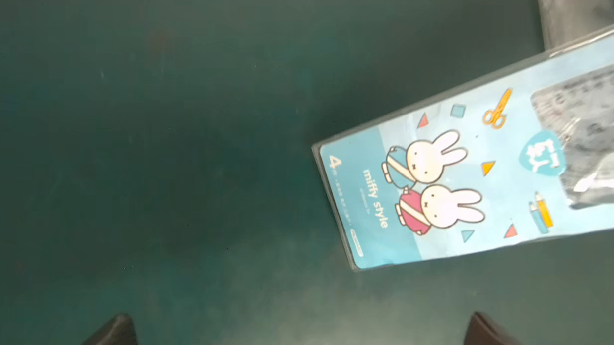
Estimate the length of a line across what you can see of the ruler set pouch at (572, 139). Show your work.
Actual size ≈ 7.8 cm
Endpoints: (544, 53), (602, 229)
Size in the image = √((602 - 544)² + (229 - 53)²) = 185 px
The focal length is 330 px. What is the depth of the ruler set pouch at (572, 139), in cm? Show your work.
Distance = focal length · actual size / size in the image = 330 · 7.8 / 185 = 13.9 cm
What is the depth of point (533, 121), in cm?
15.3
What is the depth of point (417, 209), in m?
0.19
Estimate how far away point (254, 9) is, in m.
0.26
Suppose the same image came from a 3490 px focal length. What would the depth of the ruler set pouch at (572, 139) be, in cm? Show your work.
Distance = focal length · actual size / size in the image = 3490 · 7.8 / 185 = 147.1 cm
